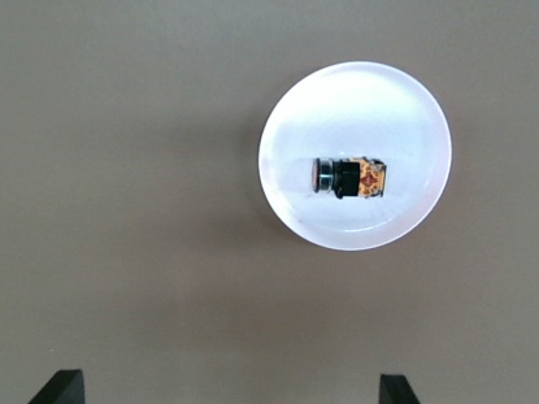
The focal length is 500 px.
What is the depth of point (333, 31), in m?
0.469
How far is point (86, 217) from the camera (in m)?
0.521
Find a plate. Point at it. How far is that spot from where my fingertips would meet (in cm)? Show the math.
Where the fingertips would meet: pixel (236, 386), depth ≈ 16.4 cm
Plate: pixel (360, 109), depth ≈ 48.7 cm
Forward = object depth - fingertip depth = 48.7 - 16.4 = 32.3 cm
Right of the fingertips ≈ 9.9 cm
Down from the fingertips ≈ -15.0 cm
Straight-line distance = sqrt(forward^2 + right^2 + down^2) = sqrt(32.3^2 + 9.9^2 + (-15.0)^2) = 37.0 cm
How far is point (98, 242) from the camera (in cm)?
52.9
